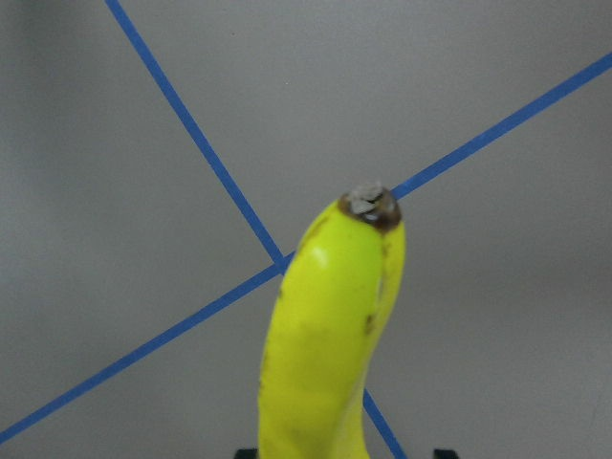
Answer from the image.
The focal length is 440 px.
Depth to the spot at (261, 158), please. [cm] A rough figure will do.

38

Estimate the distance from the camera to the spot at (422, 394). [cm] A rough figure will do.

37

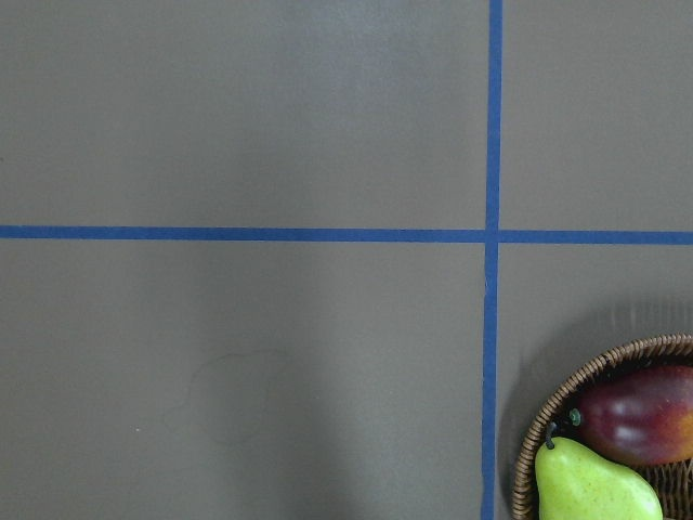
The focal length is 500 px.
Depth to the spot at (384, 40), please. [cm] A rough figure will do.

39

Estimate the distance from the camera to the spot at (666, 480). [cm] A rough figure will do.

38

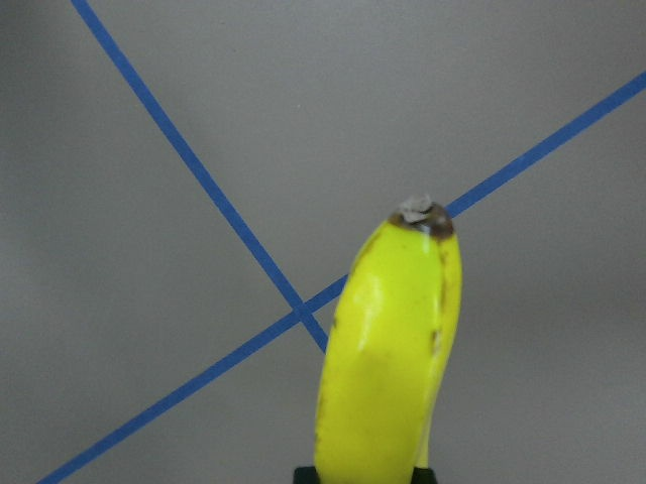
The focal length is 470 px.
Depth to the spot at (492, 366), please. [cm] A rough figure will do.

34

Estimate the distance from the camera to the spot at (109, 284). [cm] A rough figure will do.

36

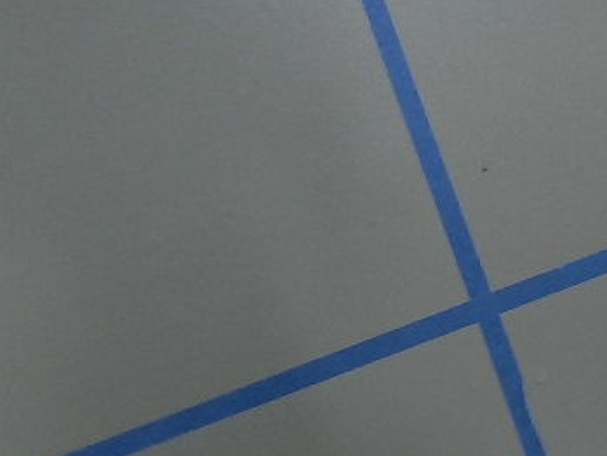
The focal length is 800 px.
Depth to the spot at (115, 70), please. [cm] A rough figure will do.

38

Estimate the distance from the camera to the spot at (232, 312). [cm] A rough figure will do.

36

